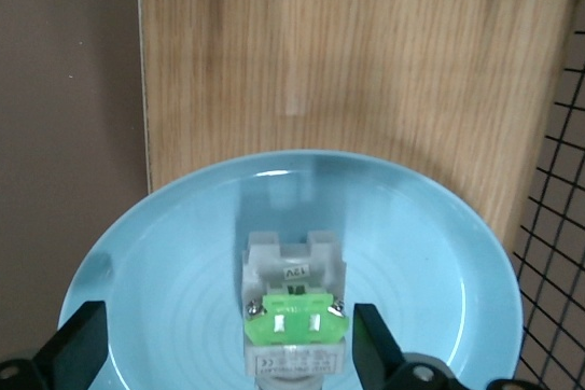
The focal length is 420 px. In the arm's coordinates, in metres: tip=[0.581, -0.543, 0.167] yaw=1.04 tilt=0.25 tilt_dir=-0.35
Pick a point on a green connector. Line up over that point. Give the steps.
Green connector: at (295, 320)
Spot straight below the gripper: (230, 302)
Error right in the picture ≈ 0.024 m
Error up in the picture ≈ 0.013 m (measured in the arm's xy plane; from this camera angle, the point appears below the landing spot)
Picture right, in the arm's axes = (cos(yaw), sin(yaw)) = (cos(1.04), sin(1.04)) = (0.506, 0.862)
Picture up, in the arm's axes = (-sin(yaw), cos(yaw)) = (-0.862, 0.506)
Move = error right × picture right + error up × picture up = 0.024 × (0.506, 0.862) + 0.013 × (-0.862, 0.506) = (0.001, 0.027) m
Goal = tip + move = (0.581, -0.543) + (0.001, 0.027) = (0.582, -0.516) m
Length of the move = √(0.001² + 0.027²) = 0.027 m
Lined up already (within 0.02 m)? 0.027 ≥ 0.02, so no
